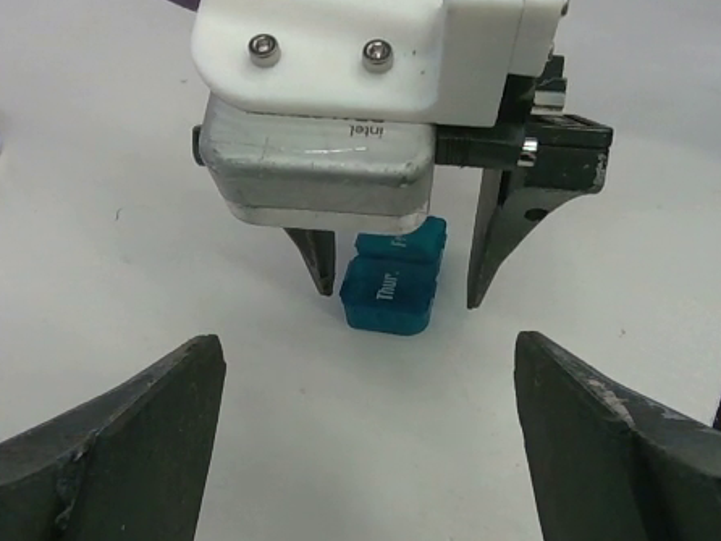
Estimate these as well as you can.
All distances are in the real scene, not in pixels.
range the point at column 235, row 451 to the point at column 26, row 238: 183 mm
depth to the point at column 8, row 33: 496 mm
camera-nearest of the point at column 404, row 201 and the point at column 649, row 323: the point at column 404, row 201
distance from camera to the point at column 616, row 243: 306 mm
